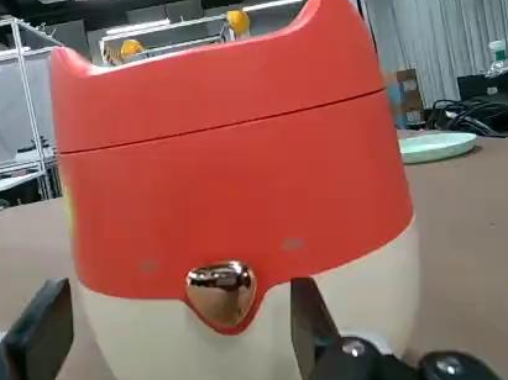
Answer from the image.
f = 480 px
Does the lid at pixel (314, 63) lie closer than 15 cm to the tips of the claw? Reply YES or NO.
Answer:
YES
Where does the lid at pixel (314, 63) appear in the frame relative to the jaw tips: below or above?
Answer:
above
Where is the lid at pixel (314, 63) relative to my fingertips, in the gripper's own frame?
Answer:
4.8 cm to the right, 7.3 cm up, 3.5 cm forward
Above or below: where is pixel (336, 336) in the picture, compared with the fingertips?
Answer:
below
